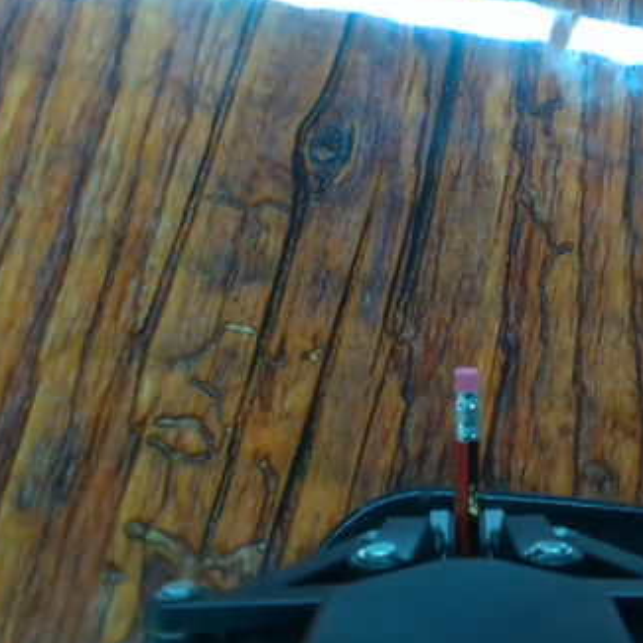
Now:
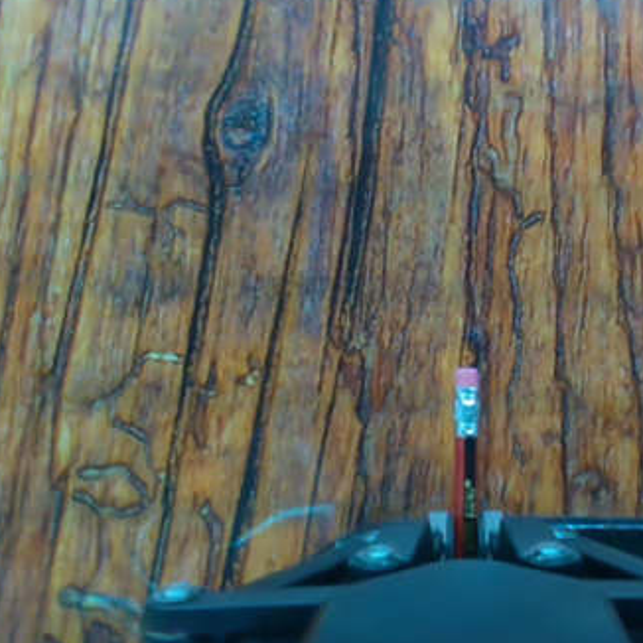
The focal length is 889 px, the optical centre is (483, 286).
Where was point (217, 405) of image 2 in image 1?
[284, 375]
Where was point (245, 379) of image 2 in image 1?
[309, 355]
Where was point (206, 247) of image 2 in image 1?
[286, 241]
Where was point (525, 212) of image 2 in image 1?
[557, 242]
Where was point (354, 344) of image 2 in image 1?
[404, 335]
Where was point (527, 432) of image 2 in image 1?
[546, 425]
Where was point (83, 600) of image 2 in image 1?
[146, 534]
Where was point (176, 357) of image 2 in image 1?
[252, 330]
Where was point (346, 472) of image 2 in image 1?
[388, 444]
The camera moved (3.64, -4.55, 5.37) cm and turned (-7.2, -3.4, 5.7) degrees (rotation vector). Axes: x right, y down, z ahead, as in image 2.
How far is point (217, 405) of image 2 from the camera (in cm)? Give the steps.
In image 1: (284, 375)
Lens distortion: small
Without the rotation = (284, 375) rotated by (7.2, 3.4, -5.7) degrees = (344, 279)
Disparity in x = 344 − 217 = 127 px
Pixels from centre = 344 − 483 = -139 px
Depth = (focal length × move right − pixels from centre × move ahead) / disparity = (889 × 3.64 − (-139) × 5.37) / 127 = (3235.96 − (-746.43)) / 127 = 3982.39 / 127 = 31.4 cm
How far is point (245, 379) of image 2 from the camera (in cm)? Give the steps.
In image 1: (309, 355)
Lens distortion: small
Without the rotation = (309, 355) rotated by (7.2, 3.4, -5.7) degrees = (366, 257)
Disparity in y = 257 − 379 = -122 px
Pixels from centre = 257 − 286 = -29 px
Depth = (focal length × move down − pixels from centre × move ahead) / disparity = (889 × (-4.55) − (-29) × 5.37) / (-122) = (-4044.95 − (-155.73)) / (-122) = -3889.22 / (-122) = 31.9 cm
